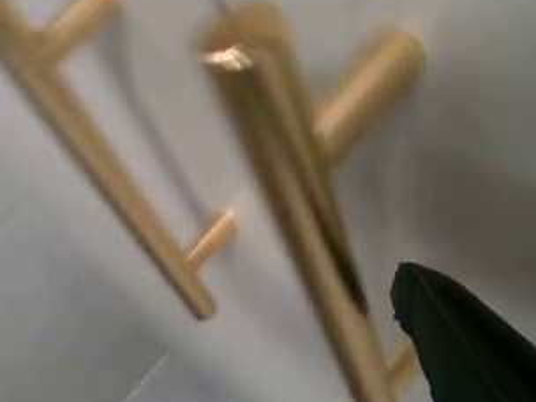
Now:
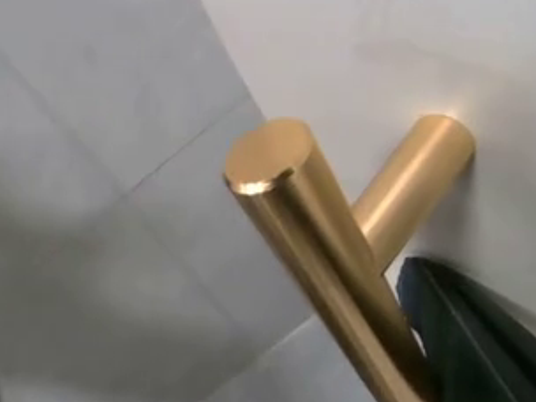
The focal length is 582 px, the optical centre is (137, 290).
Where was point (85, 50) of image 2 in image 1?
out of view
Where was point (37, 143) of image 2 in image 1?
out of view
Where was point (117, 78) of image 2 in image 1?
out of view
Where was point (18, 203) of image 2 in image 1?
out of view
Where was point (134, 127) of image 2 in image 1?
out of view
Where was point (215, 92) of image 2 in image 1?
out of view
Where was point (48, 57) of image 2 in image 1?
out of view
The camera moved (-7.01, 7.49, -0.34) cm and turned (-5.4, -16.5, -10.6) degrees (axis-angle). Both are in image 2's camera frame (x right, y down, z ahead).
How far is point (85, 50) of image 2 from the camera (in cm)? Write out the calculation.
In image 1: out of view, so can't triangulate
Depth by eye ≈ 55.9 cm
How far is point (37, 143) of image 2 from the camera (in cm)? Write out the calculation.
In image 1: out of view, so can't triangulate
Depth by eye ≈ 61.1 cm
